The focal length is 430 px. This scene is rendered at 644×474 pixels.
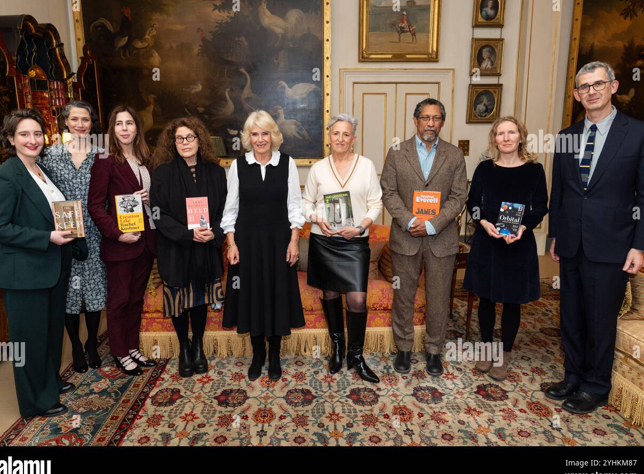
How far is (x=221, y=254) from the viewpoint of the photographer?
3.23 metres

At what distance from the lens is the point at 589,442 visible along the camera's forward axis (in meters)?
2.60

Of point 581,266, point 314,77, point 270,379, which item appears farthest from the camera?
point 314,77

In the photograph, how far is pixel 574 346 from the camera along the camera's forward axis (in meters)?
3.00

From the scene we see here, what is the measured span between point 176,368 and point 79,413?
2.58ft

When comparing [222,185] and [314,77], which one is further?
[314,77]

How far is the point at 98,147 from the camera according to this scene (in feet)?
10.6

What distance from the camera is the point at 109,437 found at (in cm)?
264

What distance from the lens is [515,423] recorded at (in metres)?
2.79

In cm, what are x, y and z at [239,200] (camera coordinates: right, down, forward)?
(-59, -26, 307)

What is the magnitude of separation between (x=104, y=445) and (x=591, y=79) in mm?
3690

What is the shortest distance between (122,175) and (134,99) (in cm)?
436

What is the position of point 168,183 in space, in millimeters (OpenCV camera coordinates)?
(-1081, -377, 2989)

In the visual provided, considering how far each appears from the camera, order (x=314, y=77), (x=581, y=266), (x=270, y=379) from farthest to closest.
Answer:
(x=314, y=77) > (x=270, y=379) > (x=581, y=266)

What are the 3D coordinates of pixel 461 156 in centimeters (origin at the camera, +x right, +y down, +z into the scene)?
(102, -59, 316)

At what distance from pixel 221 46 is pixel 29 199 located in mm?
4908

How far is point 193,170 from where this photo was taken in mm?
3057

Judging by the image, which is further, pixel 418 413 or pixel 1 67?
pixel 1 67

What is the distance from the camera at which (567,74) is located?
22.8 feet

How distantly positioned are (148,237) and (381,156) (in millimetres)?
4774

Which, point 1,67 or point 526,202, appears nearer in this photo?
point 526,202

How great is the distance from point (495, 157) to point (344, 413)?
209 cm

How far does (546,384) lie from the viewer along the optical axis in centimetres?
325
